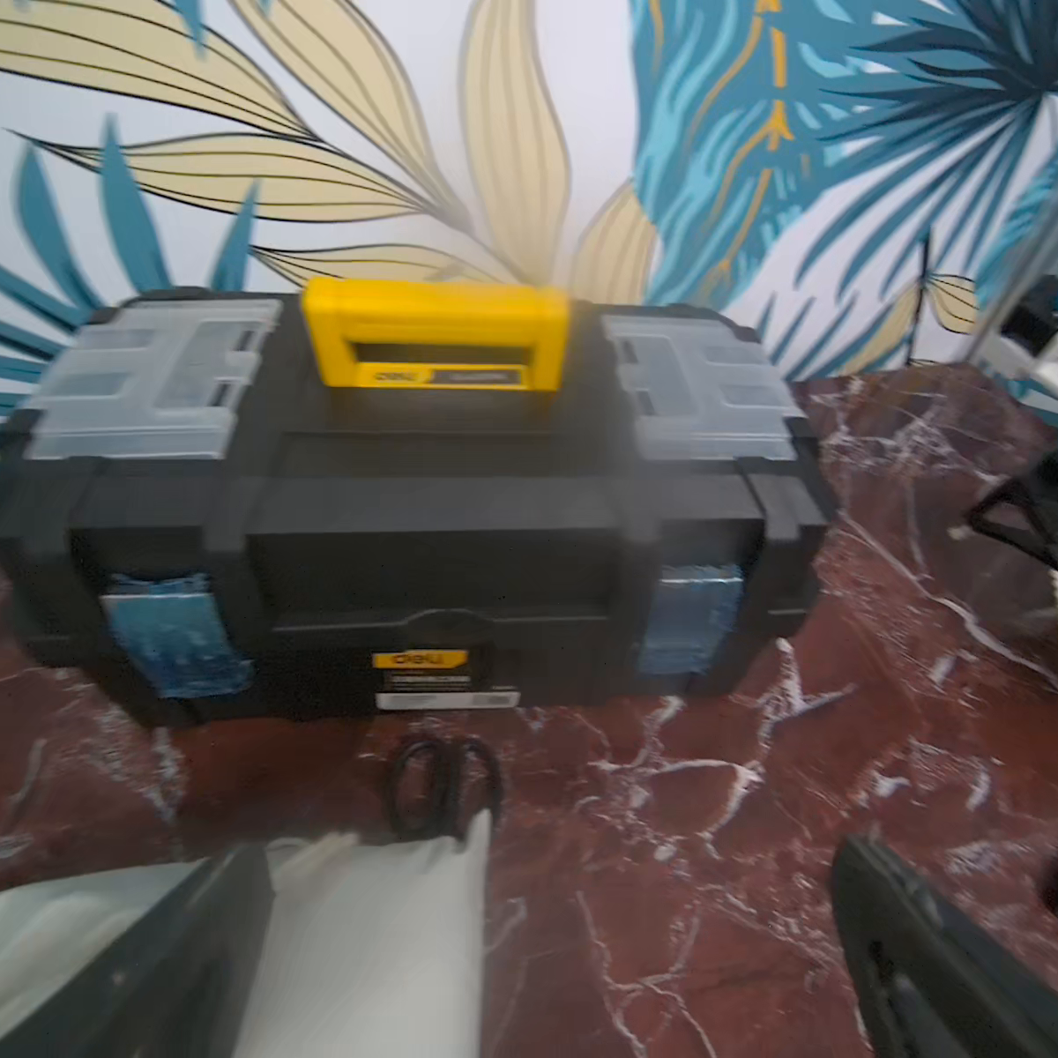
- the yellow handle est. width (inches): 2.0
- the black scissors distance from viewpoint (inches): 14.0
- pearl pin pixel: not in this picture
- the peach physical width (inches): not in frame
